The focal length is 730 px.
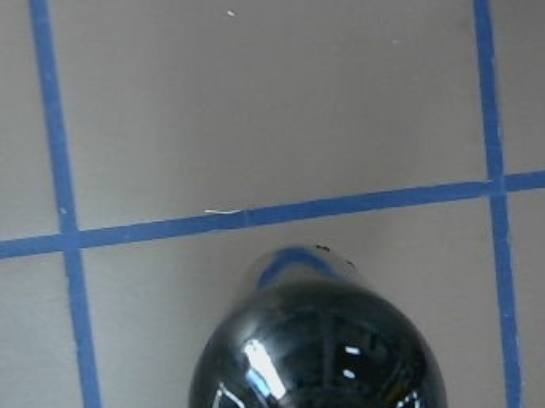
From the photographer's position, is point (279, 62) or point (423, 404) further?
point (279, 62)

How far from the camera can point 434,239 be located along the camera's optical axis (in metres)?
0.42

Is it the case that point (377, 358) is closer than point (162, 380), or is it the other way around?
point (377, 358)

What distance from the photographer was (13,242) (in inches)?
16.05

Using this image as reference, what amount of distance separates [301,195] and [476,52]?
126 millimetres

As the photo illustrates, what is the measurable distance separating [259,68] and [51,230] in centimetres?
14.6

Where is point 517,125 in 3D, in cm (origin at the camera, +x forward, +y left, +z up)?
(41.5, -13.9, 4.4)

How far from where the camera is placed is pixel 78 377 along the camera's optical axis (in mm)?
416

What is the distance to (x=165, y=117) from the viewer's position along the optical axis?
1.330ft

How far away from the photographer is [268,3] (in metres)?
0.40

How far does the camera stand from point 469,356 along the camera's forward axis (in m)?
0.42

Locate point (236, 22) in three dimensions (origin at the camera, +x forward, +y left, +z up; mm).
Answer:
(403, 20, 100)

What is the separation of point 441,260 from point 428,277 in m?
0.01

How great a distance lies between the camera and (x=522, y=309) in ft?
1.39

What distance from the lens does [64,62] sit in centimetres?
40.1

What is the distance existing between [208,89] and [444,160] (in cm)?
13.9

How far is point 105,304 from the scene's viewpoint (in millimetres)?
413

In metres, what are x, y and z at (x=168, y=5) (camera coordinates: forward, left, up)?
(0.400, 0.057, 0.109)

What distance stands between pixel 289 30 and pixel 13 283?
0.684 feet

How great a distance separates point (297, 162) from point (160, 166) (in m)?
0.08

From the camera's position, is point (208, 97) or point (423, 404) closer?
point (423, 404)
